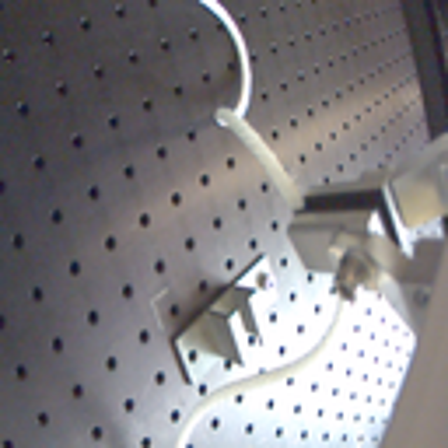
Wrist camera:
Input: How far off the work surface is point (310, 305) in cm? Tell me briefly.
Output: It's 0.0 cm up.
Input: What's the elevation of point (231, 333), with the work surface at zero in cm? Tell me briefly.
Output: Its height is 2.7 cm.
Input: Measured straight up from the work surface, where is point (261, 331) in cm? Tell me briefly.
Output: It's 2.8 cm up.
